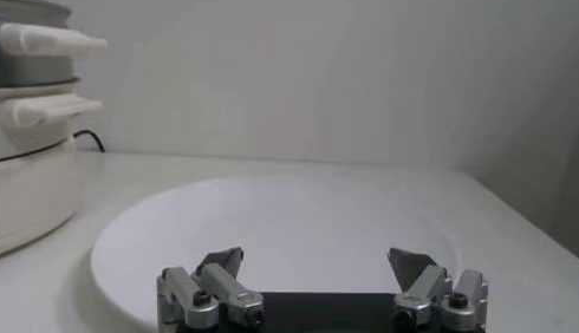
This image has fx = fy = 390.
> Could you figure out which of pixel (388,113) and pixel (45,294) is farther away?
pixel (388,113)
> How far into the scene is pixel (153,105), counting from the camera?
67.7 centimeters
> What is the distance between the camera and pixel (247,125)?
67.6 centimeters
